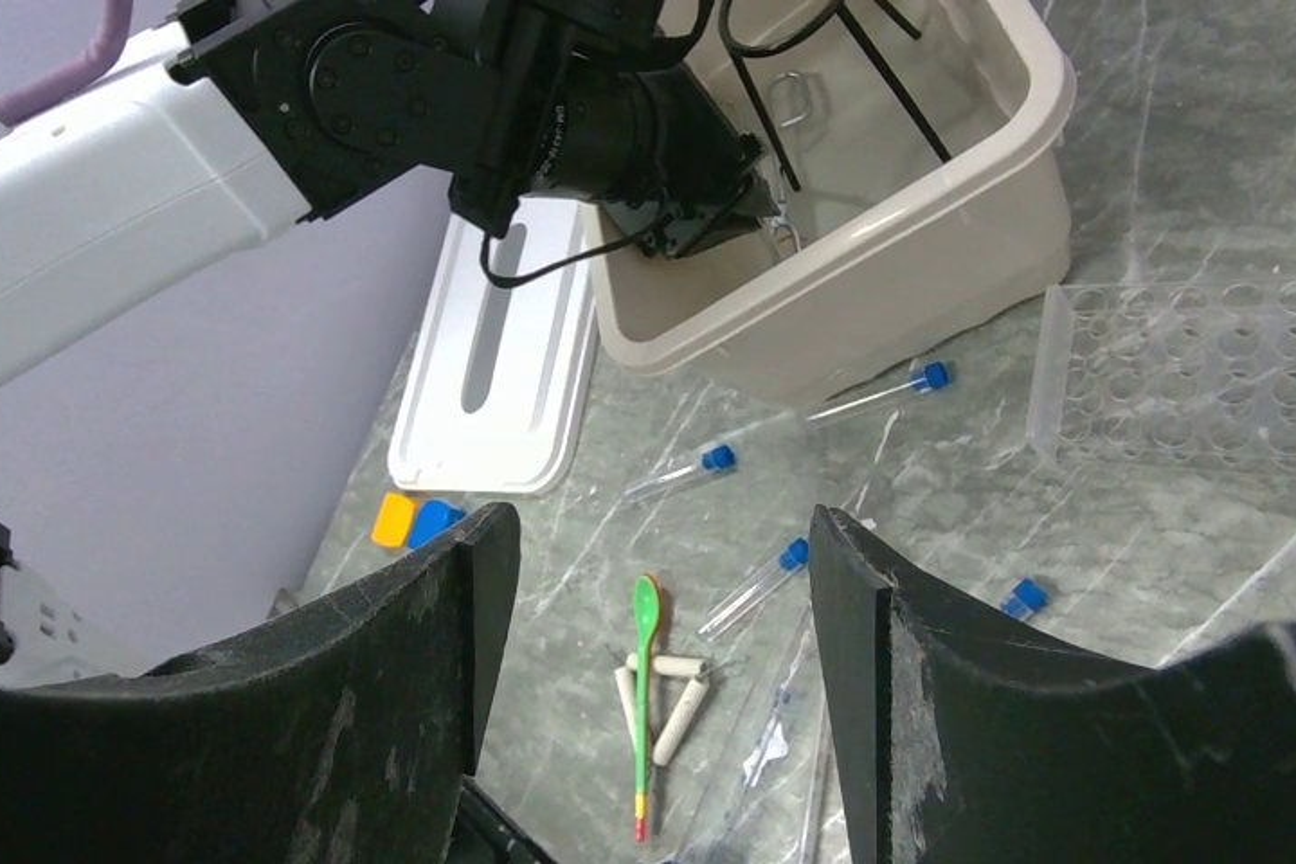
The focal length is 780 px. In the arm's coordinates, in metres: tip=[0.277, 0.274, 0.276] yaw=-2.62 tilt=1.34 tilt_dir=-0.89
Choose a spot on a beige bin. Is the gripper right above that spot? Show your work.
Beige bin: pixel (940, 238)
Where the gripper would land: (1027, 669)
Error right in the picture: about 0.021 m (as if seen from straight overhead; perspective puts the point's pixel left of the landing spot)
Error up in the picture: about 0.153 m
Picture right, in the arm's axes = (cos(yaw), sin(yaw)) = (cos(-2.62), sin(-2.62)) = (-0.867, -0.498)
Picture up, in the arm's axes = (-sin(yaw), cos(yaw)) = (0.498, -0.867)
Move = error right * picture right + error up * picture up = 0.021 * (-0.867, -0.498) + 0.153 * (0.498, -0.867) = (0.058, -0.143) m
Goal = tip + move = (0.277, 0.274) + (0.058, -0.143) = (0.335, 0.131) m
Length of the move = sqrt(0.058^2 + (-0.143)^2) = 0.154 m
Lined up (within 0.02 m)? 0.154 >= 0.02, so no
